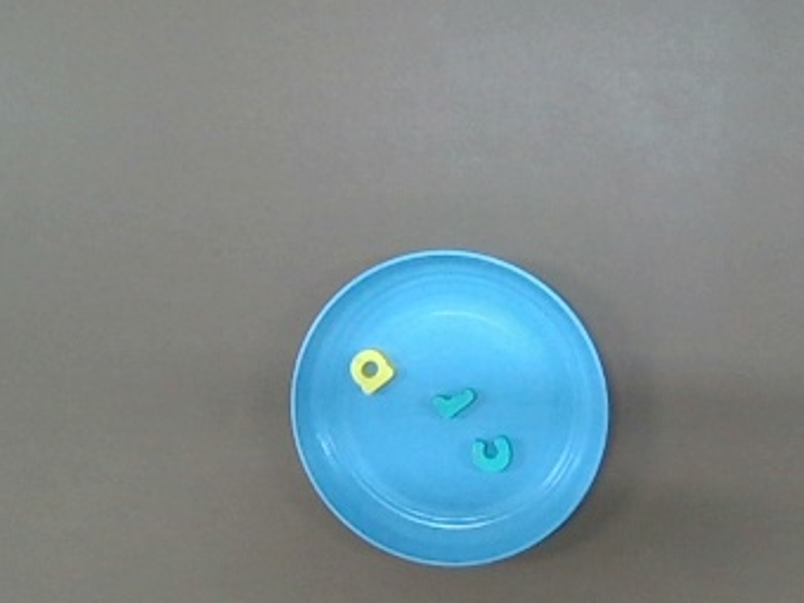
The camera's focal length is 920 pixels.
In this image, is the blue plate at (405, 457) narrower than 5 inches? no
